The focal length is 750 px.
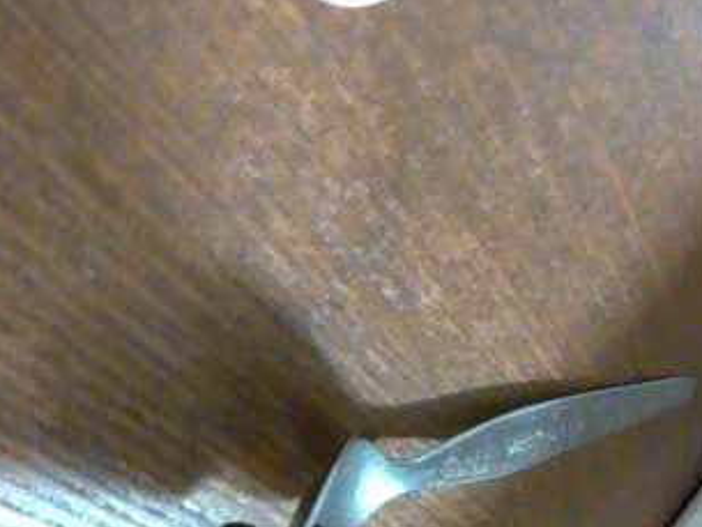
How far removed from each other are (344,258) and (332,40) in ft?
0.094

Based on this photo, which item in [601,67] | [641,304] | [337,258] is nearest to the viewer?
[337,258]

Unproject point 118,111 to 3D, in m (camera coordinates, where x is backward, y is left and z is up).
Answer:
(-0.080, 0.025, 0.017)

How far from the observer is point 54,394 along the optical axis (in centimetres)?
8.4

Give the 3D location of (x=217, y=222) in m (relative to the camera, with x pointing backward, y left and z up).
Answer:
(-0.091, 0.016, 0.005)

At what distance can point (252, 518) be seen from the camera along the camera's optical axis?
0.107 meters

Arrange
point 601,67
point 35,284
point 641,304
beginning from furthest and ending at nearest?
point 641,304, point 601,67, point 35,284

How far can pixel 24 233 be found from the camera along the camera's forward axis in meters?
0.077

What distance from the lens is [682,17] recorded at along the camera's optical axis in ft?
0.434

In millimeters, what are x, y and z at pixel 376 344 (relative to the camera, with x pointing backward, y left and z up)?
(-112, -3, -12)

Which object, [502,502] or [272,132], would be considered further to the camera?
[502,502]

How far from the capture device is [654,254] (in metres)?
0.147

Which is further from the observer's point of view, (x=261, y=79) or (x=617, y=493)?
(x=617, y=493)

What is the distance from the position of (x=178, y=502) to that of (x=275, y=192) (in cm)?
4.4

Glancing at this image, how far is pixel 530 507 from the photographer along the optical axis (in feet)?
0.480

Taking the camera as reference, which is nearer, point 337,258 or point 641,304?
point 337,258

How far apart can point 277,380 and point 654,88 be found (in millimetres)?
82

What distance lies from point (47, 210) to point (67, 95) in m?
0.012

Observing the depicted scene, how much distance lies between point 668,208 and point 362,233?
0.231ft

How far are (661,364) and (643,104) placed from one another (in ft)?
0.187

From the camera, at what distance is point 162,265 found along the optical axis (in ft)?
0.288

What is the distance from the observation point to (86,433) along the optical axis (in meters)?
0.088

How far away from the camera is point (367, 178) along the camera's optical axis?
0.336 ft
